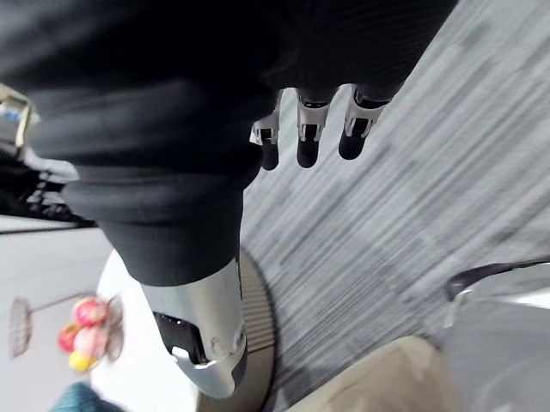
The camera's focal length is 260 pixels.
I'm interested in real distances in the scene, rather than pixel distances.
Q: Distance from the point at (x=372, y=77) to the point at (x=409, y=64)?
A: Approx. 1.3 centimeters
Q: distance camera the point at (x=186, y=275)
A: Approx. 6.7 centimeters
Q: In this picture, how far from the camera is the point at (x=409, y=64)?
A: Approx. 8.7 centimeters
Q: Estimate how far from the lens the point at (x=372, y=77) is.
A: Approx. 8.7 centimeters
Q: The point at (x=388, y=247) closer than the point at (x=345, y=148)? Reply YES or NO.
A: NO
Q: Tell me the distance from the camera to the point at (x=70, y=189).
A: Approx. 7.0 centimeters
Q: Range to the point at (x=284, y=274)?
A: Approx. 82.6 centimeters
